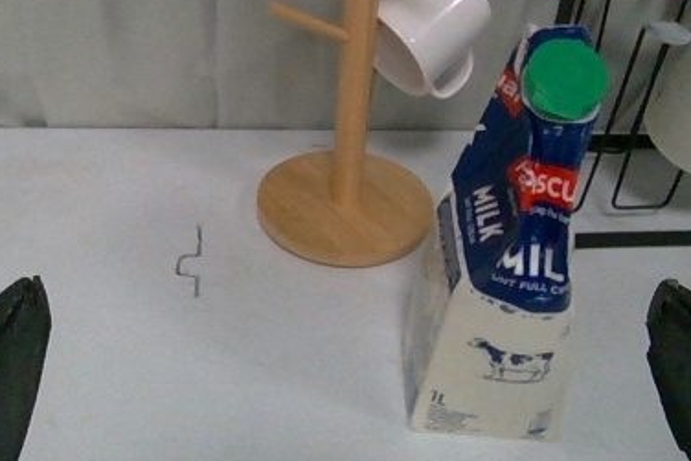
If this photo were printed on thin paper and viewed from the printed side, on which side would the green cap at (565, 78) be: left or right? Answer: right
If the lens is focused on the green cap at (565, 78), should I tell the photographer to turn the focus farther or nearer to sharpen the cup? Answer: farther
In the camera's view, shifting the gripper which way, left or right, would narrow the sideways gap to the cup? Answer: right
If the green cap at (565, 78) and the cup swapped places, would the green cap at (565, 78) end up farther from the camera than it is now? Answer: yes
